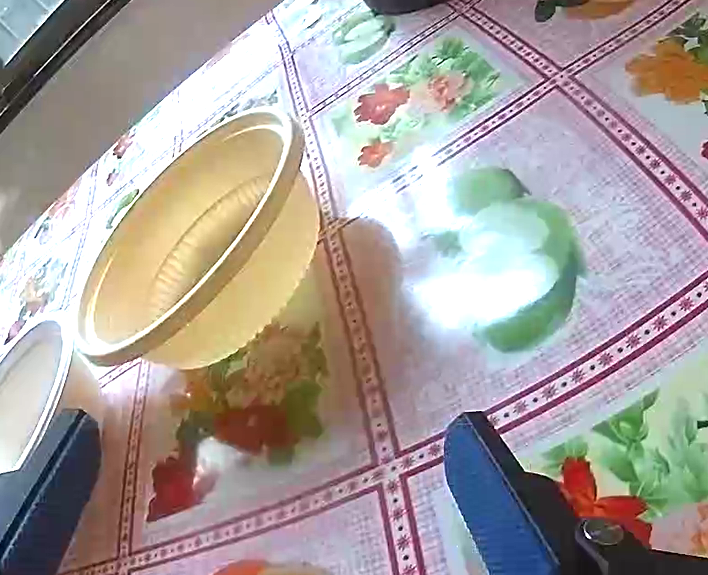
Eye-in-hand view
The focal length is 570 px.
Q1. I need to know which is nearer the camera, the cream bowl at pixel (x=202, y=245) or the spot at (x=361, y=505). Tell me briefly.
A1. The spot at (x=361, y=505) is closest.

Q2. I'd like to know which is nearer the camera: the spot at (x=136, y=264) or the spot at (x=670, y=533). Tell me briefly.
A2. Closer: the spot at (x=670, y=533)

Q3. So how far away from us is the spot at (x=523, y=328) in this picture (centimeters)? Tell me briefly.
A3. It's about 17 cm away.

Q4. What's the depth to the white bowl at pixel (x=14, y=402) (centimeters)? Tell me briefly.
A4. 29 cm.

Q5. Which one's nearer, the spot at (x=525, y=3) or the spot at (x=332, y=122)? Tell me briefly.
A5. That's the spot at (x=525, y=3).

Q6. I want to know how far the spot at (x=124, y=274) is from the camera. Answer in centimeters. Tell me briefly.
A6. Estimated at 29 cm.

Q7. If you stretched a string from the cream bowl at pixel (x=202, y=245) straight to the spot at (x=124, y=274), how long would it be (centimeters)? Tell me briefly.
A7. Best guess: 5 cm.

